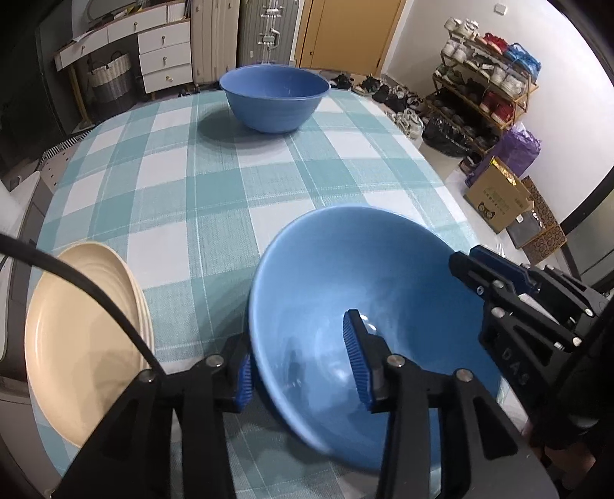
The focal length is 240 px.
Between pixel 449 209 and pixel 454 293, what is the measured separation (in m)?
0.230

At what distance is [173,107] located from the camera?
0.356 m

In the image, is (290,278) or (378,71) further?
(378,71)

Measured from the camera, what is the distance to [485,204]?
3.264ft

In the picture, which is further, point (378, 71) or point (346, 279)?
point (378, 71)

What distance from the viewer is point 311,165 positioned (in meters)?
0.313

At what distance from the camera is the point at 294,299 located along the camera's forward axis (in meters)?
0.161

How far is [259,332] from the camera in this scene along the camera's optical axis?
10.6 centimetres

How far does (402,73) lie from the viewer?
1.644 m

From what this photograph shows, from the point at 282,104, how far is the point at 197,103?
25.0 cm

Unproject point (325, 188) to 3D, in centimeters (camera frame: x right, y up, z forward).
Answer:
(2.7, 8.6, 29.5)

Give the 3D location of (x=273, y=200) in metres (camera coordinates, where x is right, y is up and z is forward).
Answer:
(-0.036, 0.063, 0.271)

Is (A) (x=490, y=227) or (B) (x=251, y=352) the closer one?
(B) (x=251, y=352)

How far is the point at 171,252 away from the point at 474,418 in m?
0.263

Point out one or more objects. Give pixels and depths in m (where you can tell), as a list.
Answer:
- shoe rack (487,88)
- table (215,200): 0.259 m
- black cable (100,299)
- cardboard box (499,196): 0.892 m

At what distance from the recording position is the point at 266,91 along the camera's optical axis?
34.5 cm

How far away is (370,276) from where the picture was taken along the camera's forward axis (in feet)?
0.617

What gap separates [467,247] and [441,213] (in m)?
0.068
